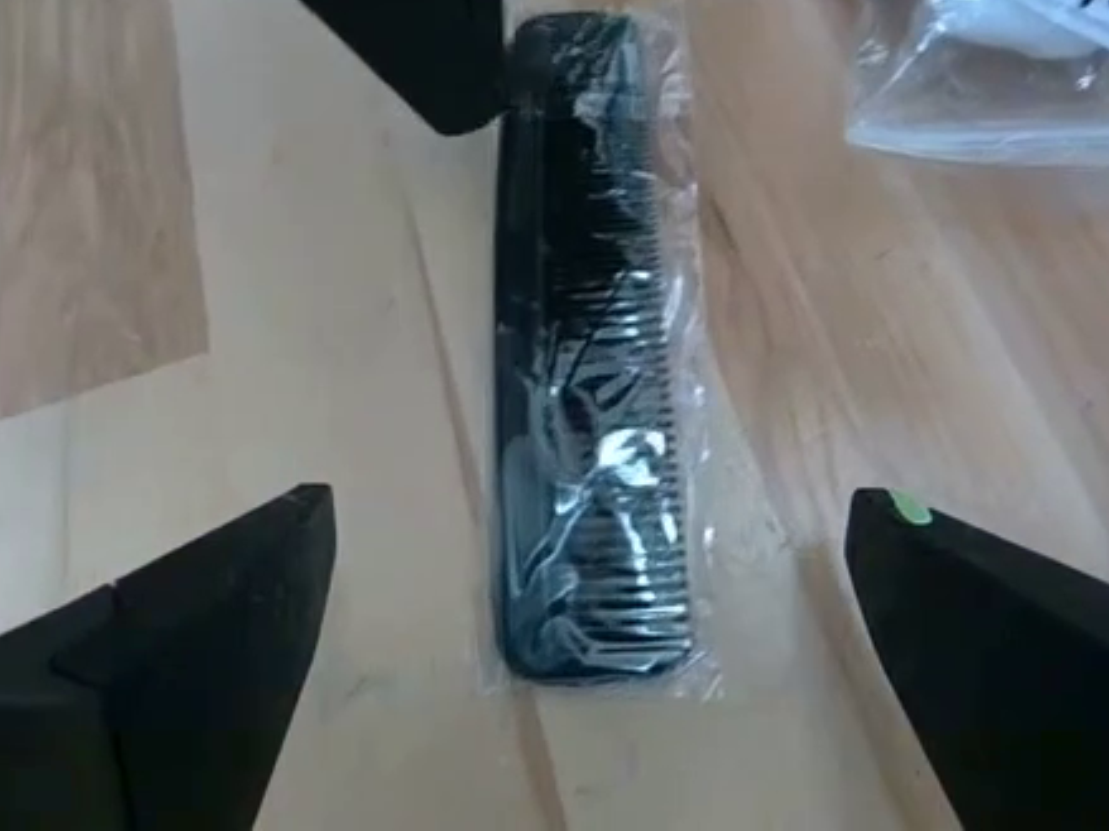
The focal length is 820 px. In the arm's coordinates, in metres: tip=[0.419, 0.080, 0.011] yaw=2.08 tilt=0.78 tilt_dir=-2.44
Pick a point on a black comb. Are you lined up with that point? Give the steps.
Black comb: pixel (592, 582)
Spot straight below the gripper: (608, 551)
Error right in the image: about -0.002 m
Error up in the image: about -0.004 m
Image right, in the arm's axes = (cos(yaw), sin(yaw)) = (cos(2.08), sin(2.08)) = (-0.487, 0.873)
Image up, in the arm's axes = (-sin(yaw), cos(yaw)) = (-0.873, -0.487)
Move = error right * image right + error up * image up = -0.002 * (-0.487, 0.873) + (-0.004) * (-0.873, -0.487) = (0.004, 0.000) m
New position = tip + move = (0.419, 0.080) + (0.004, 0.000) = (0.423, 0.080) m
Length of the move = sqrt(0.004^2 + 0.000^2) = 0.004 m
Lined up (within 0.02 m)? 0.004 < 0.02, so yes
